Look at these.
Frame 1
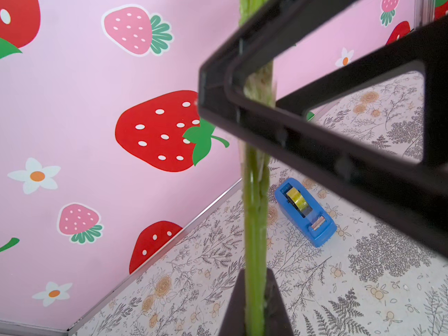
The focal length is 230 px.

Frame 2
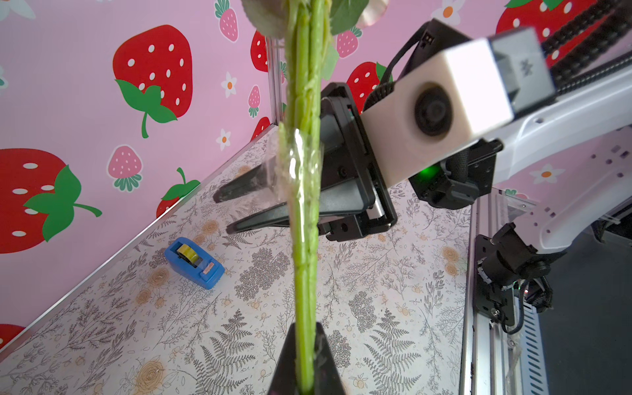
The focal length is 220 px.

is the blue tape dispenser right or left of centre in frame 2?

Left.

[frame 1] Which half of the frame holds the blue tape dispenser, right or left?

Right.

